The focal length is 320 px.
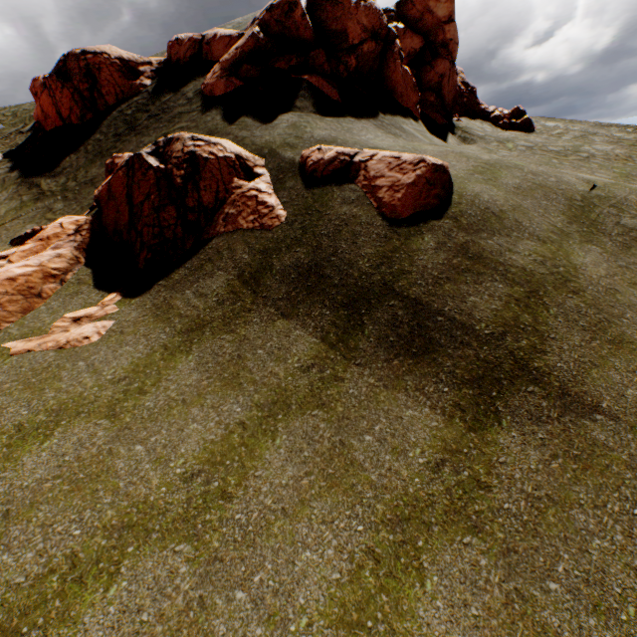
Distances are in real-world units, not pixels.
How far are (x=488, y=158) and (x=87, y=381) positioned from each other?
1553 cm

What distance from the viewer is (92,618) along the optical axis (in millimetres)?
4105

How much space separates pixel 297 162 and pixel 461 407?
946 centimetres

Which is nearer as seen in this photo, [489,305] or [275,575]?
[275,575]

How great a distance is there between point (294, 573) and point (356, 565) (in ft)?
2.98

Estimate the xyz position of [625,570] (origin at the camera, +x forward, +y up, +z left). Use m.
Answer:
(4.49, -3.56, -4.33)

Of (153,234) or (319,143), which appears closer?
(153,234)

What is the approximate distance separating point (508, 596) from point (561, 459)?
2.40 metres

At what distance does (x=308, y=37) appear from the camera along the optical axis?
15203 millimetres

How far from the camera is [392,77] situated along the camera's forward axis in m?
16.9

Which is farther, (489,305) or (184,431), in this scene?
(489,305)

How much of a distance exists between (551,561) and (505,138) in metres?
25.0

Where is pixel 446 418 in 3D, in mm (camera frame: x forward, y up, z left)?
(6172, -1938, -2478)

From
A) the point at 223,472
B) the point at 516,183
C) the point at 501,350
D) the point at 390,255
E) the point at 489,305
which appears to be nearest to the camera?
the point at 223,472

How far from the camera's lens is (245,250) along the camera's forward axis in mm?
9602

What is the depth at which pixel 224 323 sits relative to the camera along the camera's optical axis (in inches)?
326

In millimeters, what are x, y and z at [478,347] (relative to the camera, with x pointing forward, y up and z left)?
(6812, -628, -3417)

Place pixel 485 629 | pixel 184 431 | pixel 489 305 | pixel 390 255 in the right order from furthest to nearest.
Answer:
1. pixel 390 255
2. pixel 489 305
3. pixel 184 431
4. pixel 485 629

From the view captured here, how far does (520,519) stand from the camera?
16.4 ft

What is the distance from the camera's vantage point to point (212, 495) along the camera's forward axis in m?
5.34

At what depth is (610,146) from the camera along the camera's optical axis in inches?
842

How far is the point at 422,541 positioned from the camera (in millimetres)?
4848

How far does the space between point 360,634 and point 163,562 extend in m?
2.88
